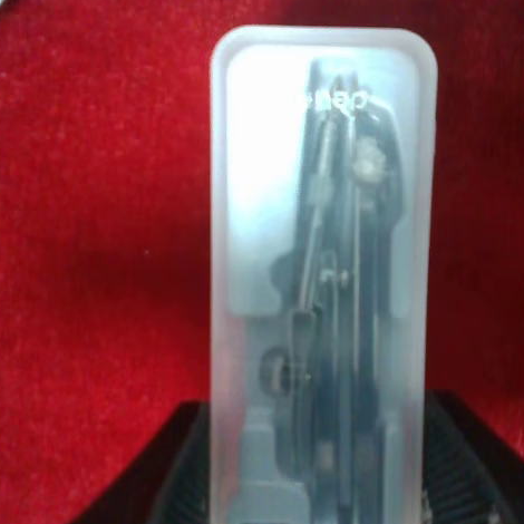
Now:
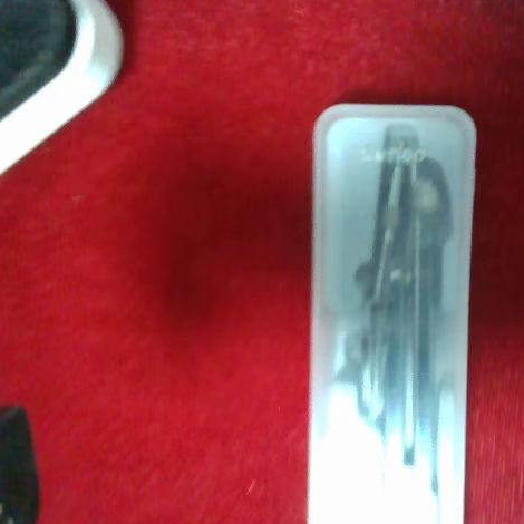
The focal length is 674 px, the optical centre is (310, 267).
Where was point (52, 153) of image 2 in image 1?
out of view
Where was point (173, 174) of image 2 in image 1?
[80, 117]
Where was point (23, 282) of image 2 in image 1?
out of view
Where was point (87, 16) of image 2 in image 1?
out of view
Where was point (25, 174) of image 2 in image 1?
out of view
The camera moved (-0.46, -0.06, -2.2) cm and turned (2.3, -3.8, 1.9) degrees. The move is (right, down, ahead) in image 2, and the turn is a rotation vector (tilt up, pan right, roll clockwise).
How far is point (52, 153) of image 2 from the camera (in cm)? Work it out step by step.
Same point in image 1: out of view, so can't triangulate
Estimated depth ≈ 16.3 cm
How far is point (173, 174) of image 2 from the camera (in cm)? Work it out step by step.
Same point in image 1: (80, 117)
Lens distortion: small
With the camera's turn undone = (80, 117) rotated by (-2.3, 3.8, -1.9) degrees = (126, 155)
Shift in x = 126 − 173 = -47 px
Pixels from centre = 126 − 310 = -184 px
Depth = (focal length × move right − pixels from centre × move ahead) / shift = (674 × (-0.46) − (-184) × (-2.2)) / (-47) = (-310.04 − 404.8) / (-47) = -714.84 / (-47) = 15.2 cm
